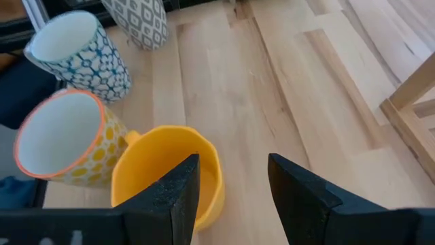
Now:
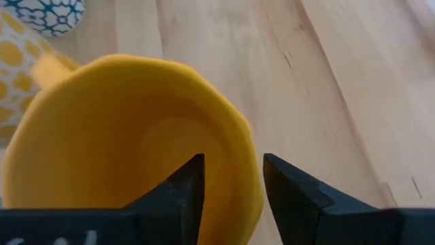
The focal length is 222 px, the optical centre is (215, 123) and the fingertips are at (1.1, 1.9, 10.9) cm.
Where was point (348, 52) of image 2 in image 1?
[314, 130]
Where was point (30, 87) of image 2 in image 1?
[114, 150]
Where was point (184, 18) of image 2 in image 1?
[202, 95]
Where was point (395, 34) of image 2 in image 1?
[344, 119]
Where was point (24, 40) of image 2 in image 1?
[114, 123]
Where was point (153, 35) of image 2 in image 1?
[180, 107]
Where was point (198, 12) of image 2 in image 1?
[211, 92]
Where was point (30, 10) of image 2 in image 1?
[100, 90]
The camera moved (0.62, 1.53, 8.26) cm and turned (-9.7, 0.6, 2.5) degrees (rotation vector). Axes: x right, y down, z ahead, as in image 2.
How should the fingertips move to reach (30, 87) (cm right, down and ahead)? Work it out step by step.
Match in image 1: (114, 150)
Lens distortion: small
With the camera's turn undone = (114, 150) rotated by (9.7, -0.6, -2.5) degrees = (112, 117)
Shift in x = 112 - 30 = 82 px
Pixels from centre = 112 - 215 = -103 px
Depth = (focal length × move right - pixels from centre × move ahead) / shift = (222 × 0.62 - (-103) × 8.26) / 82 = (137.64 - (-850.78)) / 82 = 988.42 / 82 = 12.1 cm
Right of the camera = (x - centre x) × depth / focal length = (30 - 215) × 12.1 / 222 = -10.1 cm
Down from the camera = (y - centre y) × depth / focal length = (87 - 123) × 12.1 / 222 = -2.0 cm
From the fingertips = (right, down, depth) - fingertips = (-10.1, -2.0, 12.1) - (1.1, 1.9, 10.9) = (-11.2, -3.9, 1.2) cm
Between the fingers? no
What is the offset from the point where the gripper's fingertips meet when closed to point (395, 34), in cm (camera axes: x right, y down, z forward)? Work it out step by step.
Match in image 1: (344, 119)
Lens distortion: small
With the camera's turn undone = (344, 119) rotated by (9.7, -0.6, -2.5) degrees = (342, 75)
Shift in x = 342 - 395 = -53 px
Pixels from centre = 342 - 215 = 127 px
Depth = (focal length × move right - pixels from centre × move ahead) / shift = (222 × 0.62 - 127 × 8.26) / (-53) = (137.64 - 1049.02) / (-53) = -911.38 / (-53) = 17.2 cm
Right of the camera ≈ 14.2 cm
Down from the camera ≈ -7.0 cm
From the fingertips = (right, down, depth) - fingertips = (14.2, -7.0, 17.2) - (1.1, 1.9, 10.9) = (13.1, -8.9, 6.3) cm
Between the fingers? no
